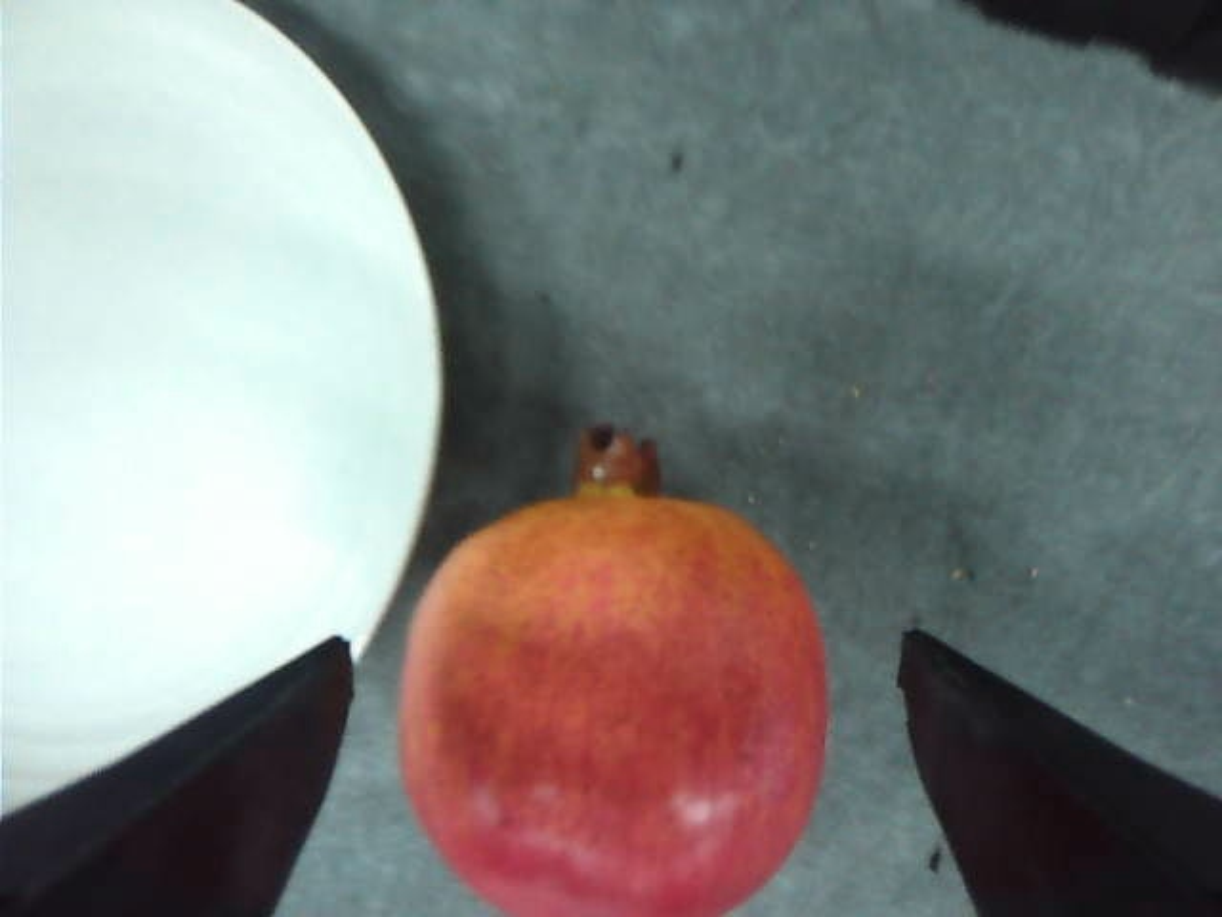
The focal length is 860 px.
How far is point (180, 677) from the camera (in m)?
0.205
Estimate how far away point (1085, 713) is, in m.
0.187
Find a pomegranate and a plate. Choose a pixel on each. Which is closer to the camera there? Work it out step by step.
Pomegranate: pixel (613, 705), depth ≈ 12.5 cm
Plate: pixel (222, 367), depth ≈ 20.7 cm
Compare the depths: 12.5 < 20.7
Answer: pomegranate
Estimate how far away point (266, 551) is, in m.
0.203
